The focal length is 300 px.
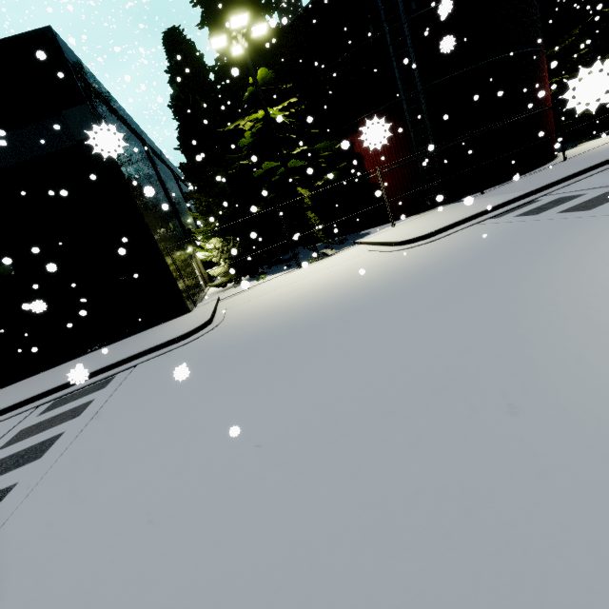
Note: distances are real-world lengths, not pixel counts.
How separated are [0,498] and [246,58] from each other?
1567 centimetres

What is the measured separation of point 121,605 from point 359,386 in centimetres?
304

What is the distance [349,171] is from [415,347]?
16.7 m

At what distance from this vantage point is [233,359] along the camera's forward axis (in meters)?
6.77

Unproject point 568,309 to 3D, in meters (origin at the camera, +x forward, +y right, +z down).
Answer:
(4.01, 3.48, 0.07)

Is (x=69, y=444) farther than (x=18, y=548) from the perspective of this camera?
Yes

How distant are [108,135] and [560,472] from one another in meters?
3.56

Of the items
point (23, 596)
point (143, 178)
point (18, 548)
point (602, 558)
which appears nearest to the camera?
point (602, 558)

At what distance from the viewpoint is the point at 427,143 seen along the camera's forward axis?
54.2 feet

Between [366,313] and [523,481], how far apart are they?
4.37 m

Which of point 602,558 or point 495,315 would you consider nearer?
point 602,558

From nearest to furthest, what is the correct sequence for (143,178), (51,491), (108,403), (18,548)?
(18,548) → (51,491) → (108,403) → (143,178)

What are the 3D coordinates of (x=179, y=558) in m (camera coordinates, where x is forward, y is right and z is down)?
(2.66, -1.09, 2.22)

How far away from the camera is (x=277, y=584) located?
7.18 ft

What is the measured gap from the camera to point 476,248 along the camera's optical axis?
26.1 ft

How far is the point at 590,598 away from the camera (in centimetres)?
159

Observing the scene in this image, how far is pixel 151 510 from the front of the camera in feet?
10.9

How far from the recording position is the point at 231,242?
1750 centimetres

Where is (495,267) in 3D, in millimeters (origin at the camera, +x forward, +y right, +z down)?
(6258, 3921, -753)

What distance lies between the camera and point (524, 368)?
3293mm

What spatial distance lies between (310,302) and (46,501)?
21.7 feet

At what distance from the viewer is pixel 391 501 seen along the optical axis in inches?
96.8
